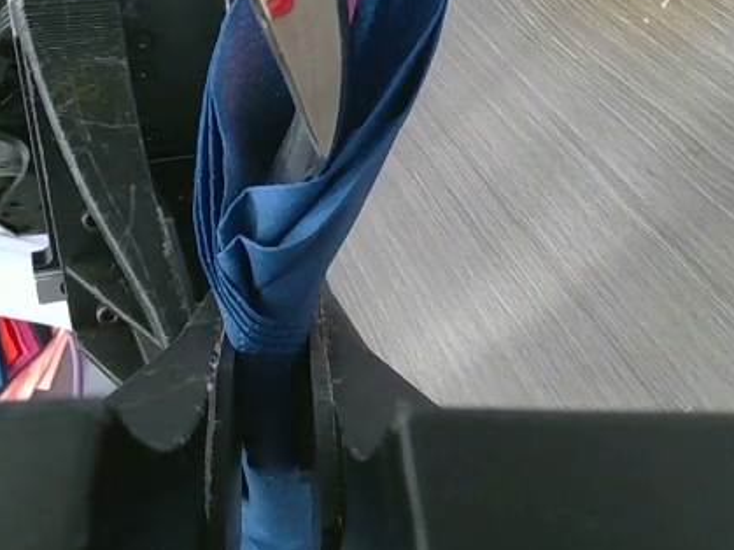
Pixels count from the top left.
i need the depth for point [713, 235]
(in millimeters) around 413 mm
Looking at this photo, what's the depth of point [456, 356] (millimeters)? around 498 mm
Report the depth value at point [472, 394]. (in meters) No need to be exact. around 0.48 m
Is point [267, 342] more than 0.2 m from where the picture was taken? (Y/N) N
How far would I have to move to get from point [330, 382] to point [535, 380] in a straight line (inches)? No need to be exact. around 15 in
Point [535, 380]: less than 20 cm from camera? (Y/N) N
